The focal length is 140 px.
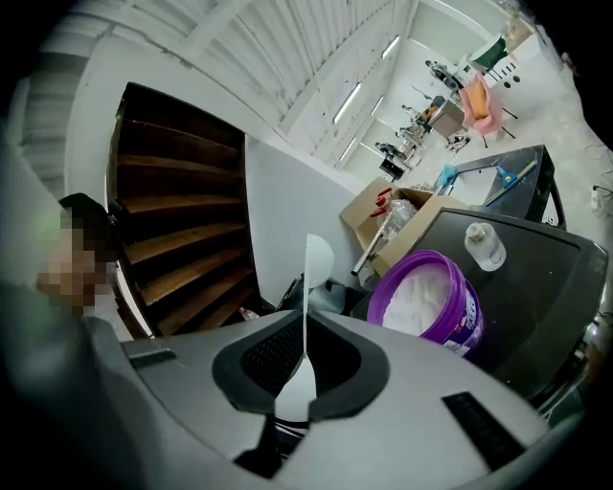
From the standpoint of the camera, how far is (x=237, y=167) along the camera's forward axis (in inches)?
54.68

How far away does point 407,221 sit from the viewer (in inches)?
27.42

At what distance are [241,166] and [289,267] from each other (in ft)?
4.06

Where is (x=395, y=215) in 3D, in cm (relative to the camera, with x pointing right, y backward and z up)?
(49.5, -74.0, 13.8)

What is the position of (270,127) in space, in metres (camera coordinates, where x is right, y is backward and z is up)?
(-0.422, -1.408, 1.304)

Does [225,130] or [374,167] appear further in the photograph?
[374,167]

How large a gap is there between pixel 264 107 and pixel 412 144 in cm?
568.5

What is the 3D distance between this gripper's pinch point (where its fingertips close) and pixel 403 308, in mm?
221

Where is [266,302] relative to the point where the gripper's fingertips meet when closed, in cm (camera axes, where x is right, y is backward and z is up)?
(-55.4, -178.1, -82.0)

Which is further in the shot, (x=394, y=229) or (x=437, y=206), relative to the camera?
(x=394, y=229)

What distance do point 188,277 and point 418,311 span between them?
4.193ft

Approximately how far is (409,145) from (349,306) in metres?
6.30

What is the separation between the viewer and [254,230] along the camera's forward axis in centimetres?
159.0

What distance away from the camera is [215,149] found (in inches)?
41.17

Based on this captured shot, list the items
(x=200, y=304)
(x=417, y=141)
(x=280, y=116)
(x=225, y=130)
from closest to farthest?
1. (x=200, y=304)
2. (x=225, y=130)
3. (x=280, y=116)
4. (x=417, y=141)

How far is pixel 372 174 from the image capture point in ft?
16.64

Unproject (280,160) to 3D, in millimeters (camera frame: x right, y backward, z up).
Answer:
(-281, -1393, 837)

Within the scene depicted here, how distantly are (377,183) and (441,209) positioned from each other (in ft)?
2.96

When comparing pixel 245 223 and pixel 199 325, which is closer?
pixel 199 325

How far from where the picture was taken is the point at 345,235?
1.44m

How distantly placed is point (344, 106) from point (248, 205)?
305.5cm

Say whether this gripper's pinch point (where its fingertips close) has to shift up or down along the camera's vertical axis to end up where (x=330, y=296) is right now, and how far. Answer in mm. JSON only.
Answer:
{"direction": "down", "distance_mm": 387}

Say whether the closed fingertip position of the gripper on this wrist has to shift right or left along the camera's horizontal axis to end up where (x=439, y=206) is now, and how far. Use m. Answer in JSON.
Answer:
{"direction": "right", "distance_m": 0.631}

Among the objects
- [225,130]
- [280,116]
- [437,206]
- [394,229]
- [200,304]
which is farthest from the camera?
[280,116]

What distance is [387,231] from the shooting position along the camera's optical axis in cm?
81.6

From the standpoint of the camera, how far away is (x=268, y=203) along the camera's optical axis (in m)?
1.50

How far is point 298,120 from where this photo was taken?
178.5cm
